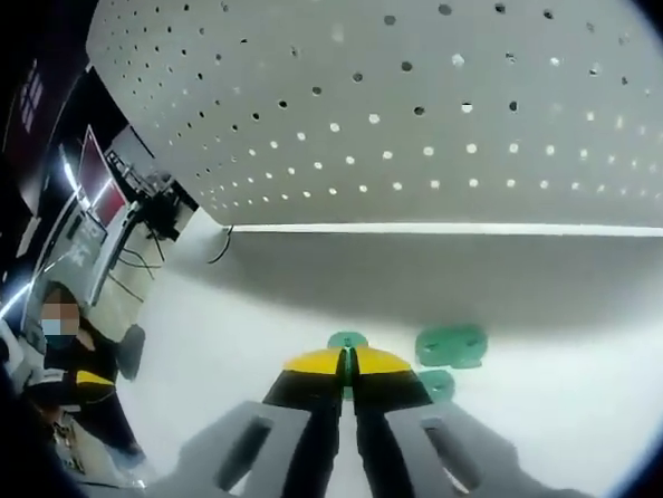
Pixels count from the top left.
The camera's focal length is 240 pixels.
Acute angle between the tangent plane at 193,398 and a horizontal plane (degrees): 0
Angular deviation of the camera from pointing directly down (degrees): 44
